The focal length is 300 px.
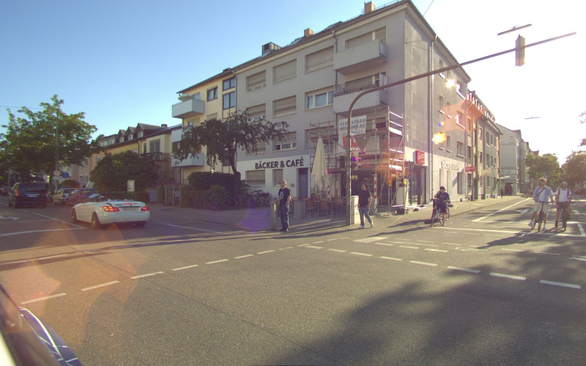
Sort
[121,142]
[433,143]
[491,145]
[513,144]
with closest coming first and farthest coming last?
[433,143] < [491,145] < [121,142] < [513,144]

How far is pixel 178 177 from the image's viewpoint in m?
35.7

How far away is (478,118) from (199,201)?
112 ft

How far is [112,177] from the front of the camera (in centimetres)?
3035

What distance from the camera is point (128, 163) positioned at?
31.7 meters

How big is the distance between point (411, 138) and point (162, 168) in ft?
96.3

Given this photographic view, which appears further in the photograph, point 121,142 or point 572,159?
point 572,159

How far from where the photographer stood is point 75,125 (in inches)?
1216

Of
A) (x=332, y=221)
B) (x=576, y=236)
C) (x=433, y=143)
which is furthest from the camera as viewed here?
(x=433, y=143)

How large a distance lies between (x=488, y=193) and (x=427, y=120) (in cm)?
2505

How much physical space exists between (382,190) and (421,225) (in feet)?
21.0

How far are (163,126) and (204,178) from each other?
32867 millimetres

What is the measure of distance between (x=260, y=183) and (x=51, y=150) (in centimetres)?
2138

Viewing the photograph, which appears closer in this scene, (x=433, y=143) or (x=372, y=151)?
(x=372, y=151)

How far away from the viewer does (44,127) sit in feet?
97.2

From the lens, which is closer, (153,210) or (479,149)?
(153,210)

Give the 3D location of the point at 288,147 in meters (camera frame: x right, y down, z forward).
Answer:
(0.02, -3.07, 27.61)

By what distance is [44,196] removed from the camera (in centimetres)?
2242

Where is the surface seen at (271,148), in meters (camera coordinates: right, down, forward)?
(-1.42, -2.70, 25.55)

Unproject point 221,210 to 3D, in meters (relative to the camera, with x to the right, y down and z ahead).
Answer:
(-4.05, 1.67, 18.31)

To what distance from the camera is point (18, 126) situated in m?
32.1

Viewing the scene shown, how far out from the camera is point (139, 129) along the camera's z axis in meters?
44.9

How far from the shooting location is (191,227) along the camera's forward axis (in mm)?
11755
